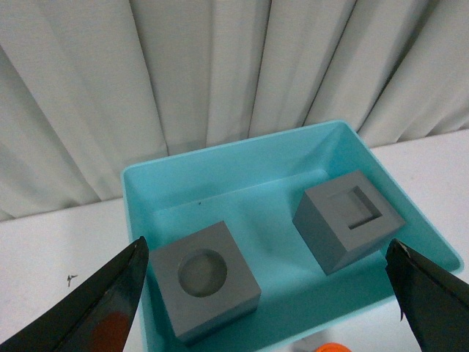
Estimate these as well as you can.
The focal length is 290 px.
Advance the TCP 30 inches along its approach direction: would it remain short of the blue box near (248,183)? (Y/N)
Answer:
N
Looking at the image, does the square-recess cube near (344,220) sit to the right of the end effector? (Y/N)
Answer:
Y
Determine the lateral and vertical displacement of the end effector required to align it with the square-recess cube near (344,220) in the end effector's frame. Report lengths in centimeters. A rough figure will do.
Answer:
right by 12; down by 14
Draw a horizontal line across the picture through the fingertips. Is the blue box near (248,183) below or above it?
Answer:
above
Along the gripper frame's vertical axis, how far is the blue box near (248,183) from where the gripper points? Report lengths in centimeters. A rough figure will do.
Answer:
down by 16
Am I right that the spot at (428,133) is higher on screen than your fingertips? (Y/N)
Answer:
Y
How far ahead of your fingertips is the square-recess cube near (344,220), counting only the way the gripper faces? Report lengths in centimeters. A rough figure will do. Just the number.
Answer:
20
